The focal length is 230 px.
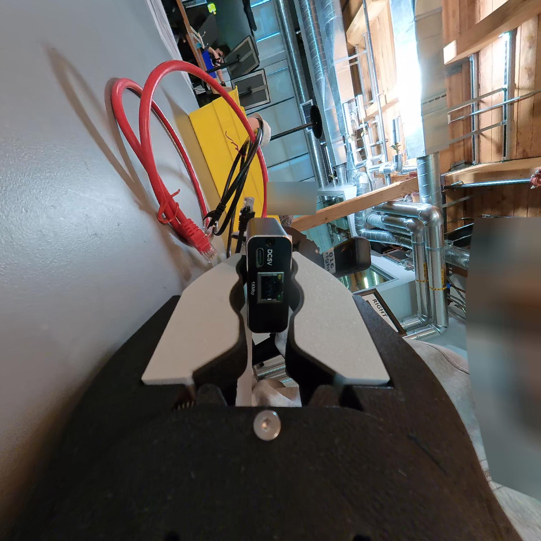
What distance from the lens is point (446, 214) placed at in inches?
119.08

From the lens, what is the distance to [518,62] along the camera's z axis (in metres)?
2.10

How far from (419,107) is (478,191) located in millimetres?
1419

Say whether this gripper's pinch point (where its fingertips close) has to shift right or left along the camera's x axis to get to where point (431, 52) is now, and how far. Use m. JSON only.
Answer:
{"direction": "right", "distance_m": 1.488}

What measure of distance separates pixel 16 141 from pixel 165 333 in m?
0.08

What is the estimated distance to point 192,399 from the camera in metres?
0.07

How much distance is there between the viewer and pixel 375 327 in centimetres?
7.9

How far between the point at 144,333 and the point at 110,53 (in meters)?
0.23

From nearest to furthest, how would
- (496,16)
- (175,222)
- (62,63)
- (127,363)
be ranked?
(127,363)
(62,63)
(175,222)
(496,16)

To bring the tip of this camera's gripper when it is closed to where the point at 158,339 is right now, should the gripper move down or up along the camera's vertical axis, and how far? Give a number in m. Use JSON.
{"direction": "down", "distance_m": 0.032}

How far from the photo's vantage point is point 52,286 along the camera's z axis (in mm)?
73

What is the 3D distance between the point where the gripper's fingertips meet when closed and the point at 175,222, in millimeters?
84

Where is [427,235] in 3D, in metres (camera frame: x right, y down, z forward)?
(1.758, -0.389, 2.540)

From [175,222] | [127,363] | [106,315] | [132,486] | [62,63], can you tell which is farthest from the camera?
[175,222]

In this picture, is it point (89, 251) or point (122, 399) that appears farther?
point (89, 251)

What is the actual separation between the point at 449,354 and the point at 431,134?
2816 millimetres

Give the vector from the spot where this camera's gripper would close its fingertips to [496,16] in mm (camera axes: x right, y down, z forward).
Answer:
(1822, -2031, 1681)

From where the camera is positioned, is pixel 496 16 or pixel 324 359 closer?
pixel 324 359

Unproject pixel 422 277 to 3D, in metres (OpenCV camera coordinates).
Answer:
(1.947, 0.092, 2.912)

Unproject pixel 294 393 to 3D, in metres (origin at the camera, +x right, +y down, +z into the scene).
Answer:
(0.039, 0.195, 0.359)

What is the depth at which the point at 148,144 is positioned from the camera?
0.15 meters

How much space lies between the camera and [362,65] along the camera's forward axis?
4.12m

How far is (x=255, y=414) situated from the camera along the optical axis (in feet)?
0.17

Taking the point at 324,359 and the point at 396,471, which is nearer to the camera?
the point at 396,471

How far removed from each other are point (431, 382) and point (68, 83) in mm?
200

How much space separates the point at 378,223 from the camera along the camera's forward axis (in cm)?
374.7

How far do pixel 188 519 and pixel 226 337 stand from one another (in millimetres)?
42
